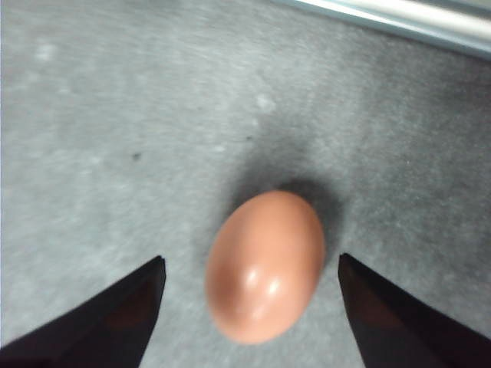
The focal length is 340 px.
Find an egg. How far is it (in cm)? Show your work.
Location: (265, 264)
Edges: (231, 339), (296, 194)
Span in pixels = √((296 - 231)² + (339 - 194)²) = 159 px
Actual span ≈ 5.9 cm
Depth = focal length · actual span / span in pixels = 340 · 5.9 / 159 = 12.6 cm
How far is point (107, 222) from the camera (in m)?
0.17
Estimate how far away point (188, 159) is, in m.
0.17
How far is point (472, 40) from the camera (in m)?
0.13
